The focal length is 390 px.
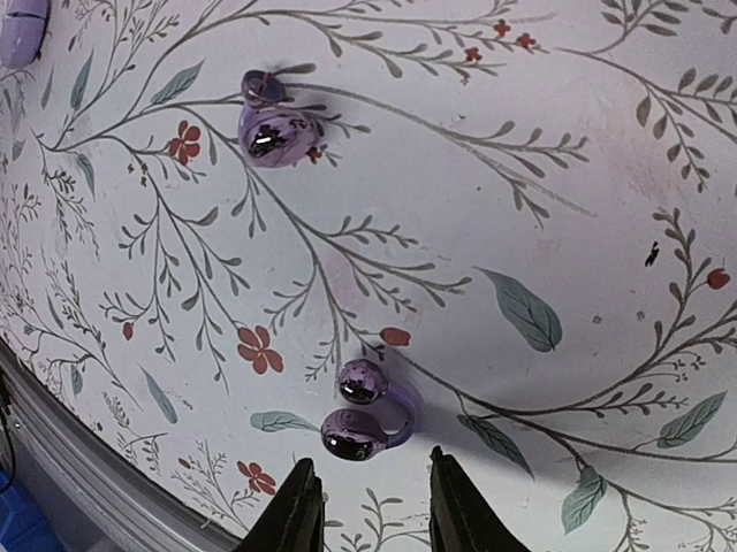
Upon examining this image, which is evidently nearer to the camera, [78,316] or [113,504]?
[78,316]

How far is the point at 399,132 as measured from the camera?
0.092 metres

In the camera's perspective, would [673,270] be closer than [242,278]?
Yes

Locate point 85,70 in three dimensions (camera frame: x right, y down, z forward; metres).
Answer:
(-0.132, -0.094, 0.132)

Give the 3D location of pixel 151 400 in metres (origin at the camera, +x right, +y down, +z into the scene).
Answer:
(-0.103, 0.060, 0.159)

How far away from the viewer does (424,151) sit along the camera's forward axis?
0.090m

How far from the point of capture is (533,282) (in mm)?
88

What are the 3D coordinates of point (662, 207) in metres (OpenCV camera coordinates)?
(0.067, -0.015, 0.072)

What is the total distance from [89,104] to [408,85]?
0.147 meters

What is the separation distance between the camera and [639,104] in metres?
0.069

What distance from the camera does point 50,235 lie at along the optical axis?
16.9 centimetres

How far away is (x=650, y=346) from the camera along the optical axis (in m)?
0.080

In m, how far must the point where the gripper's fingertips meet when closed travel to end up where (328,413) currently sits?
0.031

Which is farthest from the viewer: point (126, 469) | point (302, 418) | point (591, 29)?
point (126, 469)

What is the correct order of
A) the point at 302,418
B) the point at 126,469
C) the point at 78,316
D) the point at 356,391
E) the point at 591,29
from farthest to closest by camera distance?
1. the point at 126,469
2. the point at 78,316
3. the point at 302,418
4. the point at 356,391
5. the point at 591,29

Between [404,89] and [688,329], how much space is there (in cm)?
9.3

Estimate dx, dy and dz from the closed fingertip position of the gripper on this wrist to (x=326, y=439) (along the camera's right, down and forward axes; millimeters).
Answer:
(-14, -6, 10)

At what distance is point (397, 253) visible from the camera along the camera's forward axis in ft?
0.324

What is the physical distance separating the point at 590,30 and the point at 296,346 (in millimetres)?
118

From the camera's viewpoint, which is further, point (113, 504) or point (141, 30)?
point (113, 504)

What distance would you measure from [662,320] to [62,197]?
0.248 m

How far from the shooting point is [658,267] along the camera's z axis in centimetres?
7.5

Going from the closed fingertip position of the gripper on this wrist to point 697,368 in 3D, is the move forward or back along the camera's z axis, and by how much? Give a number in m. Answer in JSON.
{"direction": "back", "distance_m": 0.018}

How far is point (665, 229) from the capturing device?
0.073 m

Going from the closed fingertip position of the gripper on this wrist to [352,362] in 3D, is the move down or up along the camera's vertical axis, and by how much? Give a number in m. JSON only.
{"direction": "up", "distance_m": 0.027}

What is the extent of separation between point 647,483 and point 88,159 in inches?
9.69

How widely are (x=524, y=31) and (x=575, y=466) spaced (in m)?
0.116
